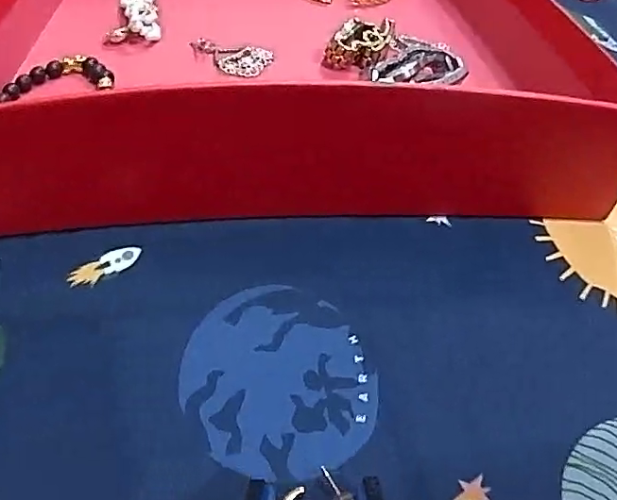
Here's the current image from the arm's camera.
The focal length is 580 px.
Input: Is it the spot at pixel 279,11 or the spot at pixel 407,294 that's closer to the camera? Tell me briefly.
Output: The spot at pixel 407,294, I think.
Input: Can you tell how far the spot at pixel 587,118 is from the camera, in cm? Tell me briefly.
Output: Somewhere near 16 centimeters.
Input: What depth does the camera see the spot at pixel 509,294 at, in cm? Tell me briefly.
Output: Maybe 17 centimeters.
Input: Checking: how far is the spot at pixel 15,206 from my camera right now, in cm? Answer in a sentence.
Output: It's about 16 centimeters away.
